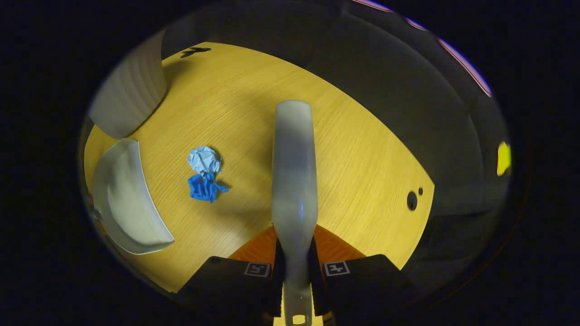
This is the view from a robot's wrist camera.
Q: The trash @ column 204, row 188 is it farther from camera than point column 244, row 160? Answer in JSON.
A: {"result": false}
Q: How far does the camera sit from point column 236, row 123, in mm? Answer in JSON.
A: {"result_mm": 201}
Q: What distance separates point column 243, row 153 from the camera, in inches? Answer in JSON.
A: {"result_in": 7.5}
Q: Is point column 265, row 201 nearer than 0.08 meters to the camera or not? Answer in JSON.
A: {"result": false}
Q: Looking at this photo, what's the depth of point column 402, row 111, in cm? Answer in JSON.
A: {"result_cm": 23.4}
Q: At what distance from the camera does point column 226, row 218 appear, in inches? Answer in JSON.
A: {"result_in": 6.3}
